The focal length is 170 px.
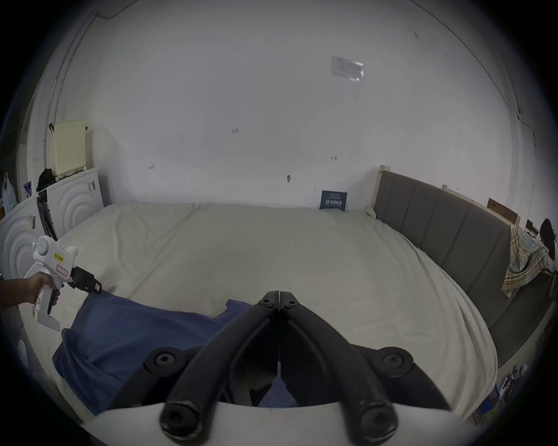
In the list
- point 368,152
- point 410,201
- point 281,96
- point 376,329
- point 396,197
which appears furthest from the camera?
point 368,152

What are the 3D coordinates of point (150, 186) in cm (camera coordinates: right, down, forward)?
(-95.8, -27.3, 96.8)

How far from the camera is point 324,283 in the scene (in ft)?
1.408

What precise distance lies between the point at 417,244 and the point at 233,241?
2.541ft

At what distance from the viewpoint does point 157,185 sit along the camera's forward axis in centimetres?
97.0

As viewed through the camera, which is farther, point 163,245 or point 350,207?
point 350,207

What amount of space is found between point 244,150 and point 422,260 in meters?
1.046

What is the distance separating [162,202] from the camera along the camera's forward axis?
1.008m

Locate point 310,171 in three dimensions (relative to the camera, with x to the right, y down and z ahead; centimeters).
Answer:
(19.3, -32.0, 97.1)

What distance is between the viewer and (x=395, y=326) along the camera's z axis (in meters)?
0.281

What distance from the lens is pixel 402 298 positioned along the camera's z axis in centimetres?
34.8

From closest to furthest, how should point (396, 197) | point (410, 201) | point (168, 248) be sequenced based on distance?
point (168, 248) < point (410, 201) < point (396, 197)

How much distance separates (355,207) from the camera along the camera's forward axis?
107.1 centimetres

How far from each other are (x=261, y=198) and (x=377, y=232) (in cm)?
70.0

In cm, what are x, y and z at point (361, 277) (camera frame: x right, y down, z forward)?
(24.9, 16.3, 44.4)

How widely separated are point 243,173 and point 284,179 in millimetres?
252

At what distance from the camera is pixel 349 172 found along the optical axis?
97.2 cm

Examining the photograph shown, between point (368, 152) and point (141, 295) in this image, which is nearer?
point (141, 295)

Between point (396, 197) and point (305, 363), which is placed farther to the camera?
point (396, 197)

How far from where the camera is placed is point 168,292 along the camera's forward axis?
0.346 metres

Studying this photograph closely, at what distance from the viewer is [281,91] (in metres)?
0.767

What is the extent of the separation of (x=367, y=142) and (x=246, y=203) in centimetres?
88.9

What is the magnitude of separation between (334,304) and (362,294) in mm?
90
